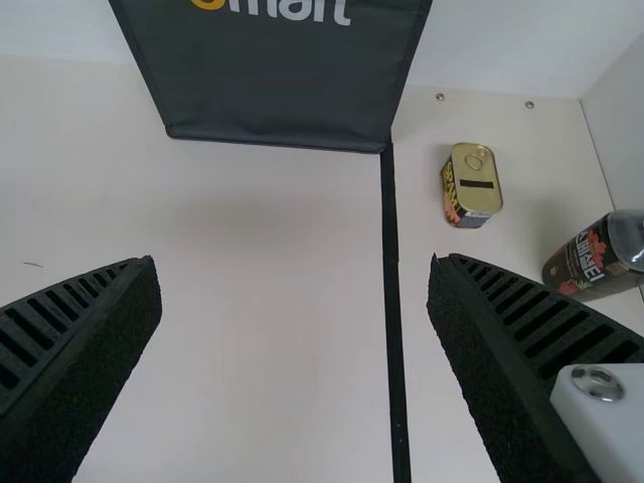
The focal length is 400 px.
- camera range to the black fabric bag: 43 centimeters
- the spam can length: 11 centimeters
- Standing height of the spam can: 5 centimeters
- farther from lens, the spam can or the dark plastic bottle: the spam can
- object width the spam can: 6 centimeters
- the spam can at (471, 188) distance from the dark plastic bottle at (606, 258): 16 centimeters
